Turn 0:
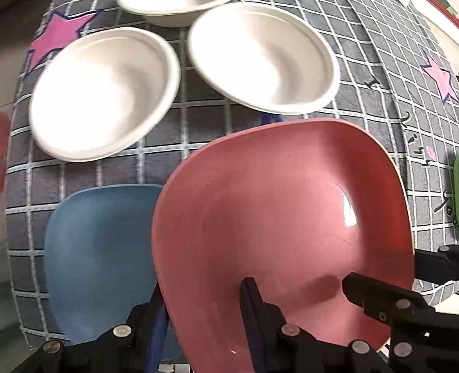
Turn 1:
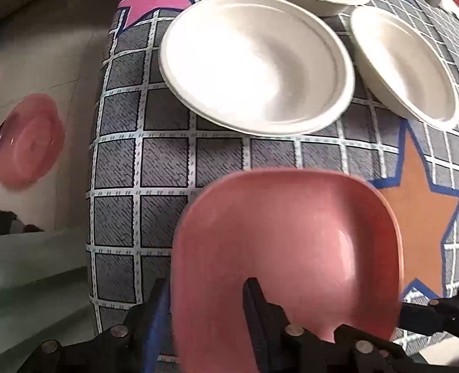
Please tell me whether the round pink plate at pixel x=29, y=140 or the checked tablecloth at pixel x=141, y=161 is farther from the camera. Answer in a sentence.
The round pink plate is the farther one.

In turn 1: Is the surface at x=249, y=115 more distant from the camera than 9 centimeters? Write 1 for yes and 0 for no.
1

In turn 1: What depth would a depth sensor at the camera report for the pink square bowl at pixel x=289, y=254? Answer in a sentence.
The pink square bowl at pixel x=289, y=254 sits about 15.3 centimeters away.

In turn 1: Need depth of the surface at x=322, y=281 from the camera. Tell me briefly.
15.2 centimeters, roughly.

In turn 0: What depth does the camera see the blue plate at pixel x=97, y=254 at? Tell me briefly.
About 14.7 centimeters.

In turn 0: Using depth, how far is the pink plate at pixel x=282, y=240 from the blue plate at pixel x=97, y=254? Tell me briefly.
Close to 12.9 centimeters.

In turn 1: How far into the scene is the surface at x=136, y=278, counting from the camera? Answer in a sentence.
I'd say 14.6 centimeters.

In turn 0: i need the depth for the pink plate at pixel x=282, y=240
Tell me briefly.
Around 15.1 centimeters.

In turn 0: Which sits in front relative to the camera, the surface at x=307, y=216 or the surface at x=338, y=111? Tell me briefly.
Closer: the surface at x=307, y=216

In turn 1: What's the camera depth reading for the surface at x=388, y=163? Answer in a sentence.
I'd estimate 16.5 centimeters.

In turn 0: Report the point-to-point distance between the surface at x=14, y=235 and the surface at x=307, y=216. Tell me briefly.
Roughly 23.0 centimeters in a straight line.

